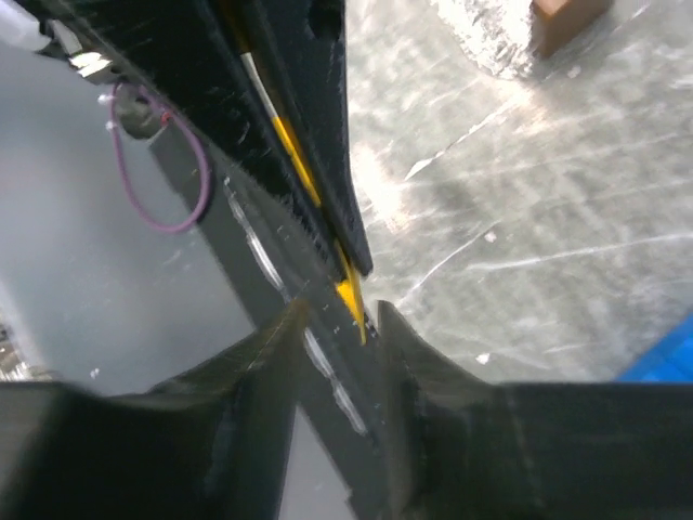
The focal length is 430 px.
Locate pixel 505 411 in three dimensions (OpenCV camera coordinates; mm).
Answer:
(12, 12, 33)

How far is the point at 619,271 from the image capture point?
0.33m

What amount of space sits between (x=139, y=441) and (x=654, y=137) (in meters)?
0.38

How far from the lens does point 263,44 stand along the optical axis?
8.1cm

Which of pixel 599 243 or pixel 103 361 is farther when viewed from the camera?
pixel 103 361

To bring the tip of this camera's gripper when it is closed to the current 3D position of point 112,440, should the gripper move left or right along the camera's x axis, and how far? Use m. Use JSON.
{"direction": "left", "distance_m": 0.016}

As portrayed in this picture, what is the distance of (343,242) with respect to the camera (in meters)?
0.12

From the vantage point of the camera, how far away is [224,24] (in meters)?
0.07

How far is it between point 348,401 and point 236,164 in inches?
14.48

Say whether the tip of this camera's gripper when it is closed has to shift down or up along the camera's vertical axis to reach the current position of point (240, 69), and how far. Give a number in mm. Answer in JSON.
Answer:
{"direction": "up", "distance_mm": 55}

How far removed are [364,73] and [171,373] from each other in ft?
1.32

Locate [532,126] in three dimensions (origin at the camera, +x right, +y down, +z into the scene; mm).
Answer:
(145, -107, 344)

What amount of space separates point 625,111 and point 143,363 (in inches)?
22.23

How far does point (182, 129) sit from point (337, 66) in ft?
1.42

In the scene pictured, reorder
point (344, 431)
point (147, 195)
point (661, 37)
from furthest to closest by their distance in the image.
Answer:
point (147, 195), point (344, 431), point (661, 37)

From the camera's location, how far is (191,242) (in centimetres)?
48.0

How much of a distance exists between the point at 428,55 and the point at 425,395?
364 mm

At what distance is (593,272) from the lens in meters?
0.34

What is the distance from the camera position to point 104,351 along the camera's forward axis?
0.55m

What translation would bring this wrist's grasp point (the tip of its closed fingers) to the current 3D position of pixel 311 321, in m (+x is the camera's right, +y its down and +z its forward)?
(-0.038, 0.046, 0.283)

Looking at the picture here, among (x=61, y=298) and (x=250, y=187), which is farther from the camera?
(x=61, y=298)

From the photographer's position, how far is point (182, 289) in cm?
49.1

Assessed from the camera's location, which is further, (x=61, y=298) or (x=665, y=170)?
(x=61, y=298)

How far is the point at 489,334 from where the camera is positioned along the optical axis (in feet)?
1.22

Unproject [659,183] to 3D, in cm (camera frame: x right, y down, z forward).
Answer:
(22.9, -5.5, 31.5)

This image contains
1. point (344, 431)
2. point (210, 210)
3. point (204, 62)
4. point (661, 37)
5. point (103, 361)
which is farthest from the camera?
point (103, 361)

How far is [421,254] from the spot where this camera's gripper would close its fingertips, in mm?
248
